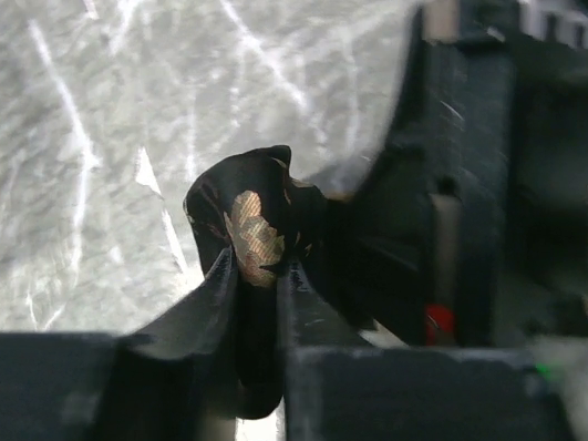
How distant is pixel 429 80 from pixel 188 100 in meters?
0.148

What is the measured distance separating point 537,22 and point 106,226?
221mm

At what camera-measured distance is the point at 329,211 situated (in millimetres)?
175

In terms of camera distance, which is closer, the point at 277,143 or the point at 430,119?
the point at 430,119

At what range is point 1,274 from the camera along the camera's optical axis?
26.4cm

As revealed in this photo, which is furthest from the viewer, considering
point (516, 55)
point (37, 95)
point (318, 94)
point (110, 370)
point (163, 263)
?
point (37, 95)

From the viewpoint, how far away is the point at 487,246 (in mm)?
100

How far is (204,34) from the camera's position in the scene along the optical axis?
22.3cm

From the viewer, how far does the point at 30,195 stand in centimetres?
25.6

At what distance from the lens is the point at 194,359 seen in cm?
6.3

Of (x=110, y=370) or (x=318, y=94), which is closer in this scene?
(x=110, y=370)

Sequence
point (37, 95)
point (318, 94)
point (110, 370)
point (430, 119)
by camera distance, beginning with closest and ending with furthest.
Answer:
point (110, 370), point (430, 119), point (318, 94), point (37, 95)

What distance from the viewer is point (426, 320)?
0.382 feet

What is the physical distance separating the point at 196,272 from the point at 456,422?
0.675 feet

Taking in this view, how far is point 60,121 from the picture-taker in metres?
0.249

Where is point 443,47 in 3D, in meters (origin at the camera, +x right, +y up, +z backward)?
(0.035, 0.041, -0.102)

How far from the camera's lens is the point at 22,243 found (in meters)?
0.259

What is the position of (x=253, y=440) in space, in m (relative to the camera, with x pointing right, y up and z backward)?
(-0.021, -0.111, -0.220)

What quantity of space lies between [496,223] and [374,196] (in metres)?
0.060

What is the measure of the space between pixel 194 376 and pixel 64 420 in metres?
0.029

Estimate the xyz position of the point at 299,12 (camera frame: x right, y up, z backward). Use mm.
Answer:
(3, 101, -208)

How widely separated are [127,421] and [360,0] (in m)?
0.204
